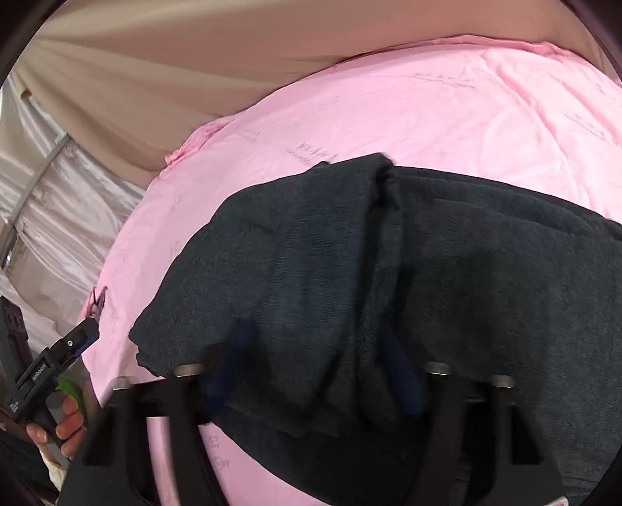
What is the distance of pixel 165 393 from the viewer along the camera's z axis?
6.2cm

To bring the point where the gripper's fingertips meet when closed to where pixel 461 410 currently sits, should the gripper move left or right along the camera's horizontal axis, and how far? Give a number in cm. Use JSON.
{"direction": "right", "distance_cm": 4.4}

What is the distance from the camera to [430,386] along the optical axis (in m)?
0.066

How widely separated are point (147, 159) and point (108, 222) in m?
0.279

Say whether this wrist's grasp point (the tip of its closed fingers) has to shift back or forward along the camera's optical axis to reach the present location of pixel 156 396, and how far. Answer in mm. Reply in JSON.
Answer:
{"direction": "back", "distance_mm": 70}

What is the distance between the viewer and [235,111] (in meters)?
0.521

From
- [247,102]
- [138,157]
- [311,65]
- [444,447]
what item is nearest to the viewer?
[444,447]

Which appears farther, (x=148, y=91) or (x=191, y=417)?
(x=148, y=91)

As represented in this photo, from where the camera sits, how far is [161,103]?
48.3 centimetres

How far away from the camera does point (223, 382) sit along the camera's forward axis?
74mm

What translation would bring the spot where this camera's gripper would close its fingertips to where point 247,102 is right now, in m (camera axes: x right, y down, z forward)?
(-0.164, -0.439, 0.359)

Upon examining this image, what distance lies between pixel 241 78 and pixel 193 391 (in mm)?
604

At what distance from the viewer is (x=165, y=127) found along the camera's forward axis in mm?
582

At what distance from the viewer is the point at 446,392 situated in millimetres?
61

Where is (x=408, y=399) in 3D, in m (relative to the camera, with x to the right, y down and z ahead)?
(0.032, 0.044, 0.065)

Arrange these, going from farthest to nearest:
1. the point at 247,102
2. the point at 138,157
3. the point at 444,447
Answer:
the point at 138,157
the point at 247,102
the point at 444,447

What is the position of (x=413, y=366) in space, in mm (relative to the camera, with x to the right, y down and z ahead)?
(36, 36, 74)

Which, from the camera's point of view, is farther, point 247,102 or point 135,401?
point 247,102

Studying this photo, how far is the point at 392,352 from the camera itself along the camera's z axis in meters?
0.086

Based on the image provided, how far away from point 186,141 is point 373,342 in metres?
0.798

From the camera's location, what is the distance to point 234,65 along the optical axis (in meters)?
0.378

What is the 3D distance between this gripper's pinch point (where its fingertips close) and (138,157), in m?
0.953

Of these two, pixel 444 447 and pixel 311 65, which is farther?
pixel 311 65

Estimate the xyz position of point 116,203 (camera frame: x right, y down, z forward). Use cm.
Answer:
(-74.1, -22.8, 66.1)

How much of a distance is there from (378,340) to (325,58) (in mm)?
484

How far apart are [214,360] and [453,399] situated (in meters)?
0.085

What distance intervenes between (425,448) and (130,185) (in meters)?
1.056
